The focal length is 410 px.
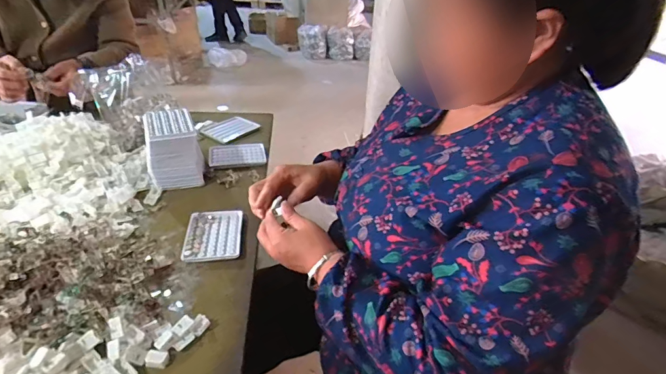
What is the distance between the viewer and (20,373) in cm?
46.9

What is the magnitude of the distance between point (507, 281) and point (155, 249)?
0.564 metres

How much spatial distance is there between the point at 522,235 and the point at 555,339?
120mm

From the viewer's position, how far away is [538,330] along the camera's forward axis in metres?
0.417

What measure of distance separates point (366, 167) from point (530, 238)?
0.913 feet

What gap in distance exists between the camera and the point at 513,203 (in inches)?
17.09

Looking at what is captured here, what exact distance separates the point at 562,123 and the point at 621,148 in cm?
7.3

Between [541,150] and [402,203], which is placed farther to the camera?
[402,203]

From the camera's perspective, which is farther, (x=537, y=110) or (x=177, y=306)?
(x=177, y=306)

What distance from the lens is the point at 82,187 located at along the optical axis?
0.795 meters

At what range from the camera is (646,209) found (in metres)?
2.102

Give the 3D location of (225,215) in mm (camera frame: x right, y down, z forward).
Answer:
(-207, 56, 795)

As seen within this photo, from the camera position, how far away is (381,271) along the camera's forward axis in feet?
1.808

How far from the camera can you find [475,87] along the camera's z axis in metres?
0.582

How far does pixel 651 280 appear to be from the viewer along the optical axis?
1777 millimetres

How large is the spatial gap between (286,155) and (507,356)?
2.246 m

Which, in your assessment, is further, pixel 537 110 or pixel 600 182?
pixel 537 110

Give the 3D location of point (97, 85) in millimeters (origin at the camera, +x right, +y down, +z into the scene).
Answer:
(-535, -229, 961)

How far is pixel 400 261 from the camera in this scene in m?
0.534

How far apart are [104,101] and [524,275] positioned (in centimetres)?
97.2

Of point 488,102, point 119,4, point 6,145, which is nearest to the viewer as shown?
point 488,102

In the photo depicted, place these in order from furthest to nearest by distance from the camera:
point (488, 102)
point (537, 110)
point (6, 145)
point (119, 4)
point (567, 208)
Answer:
point (119, 4), point (6, 145), point (488, 102), point (537, 110), point (567, 208)

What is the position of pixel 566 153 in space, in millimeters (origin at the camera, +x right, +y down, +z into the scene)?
(253, -36, 431)
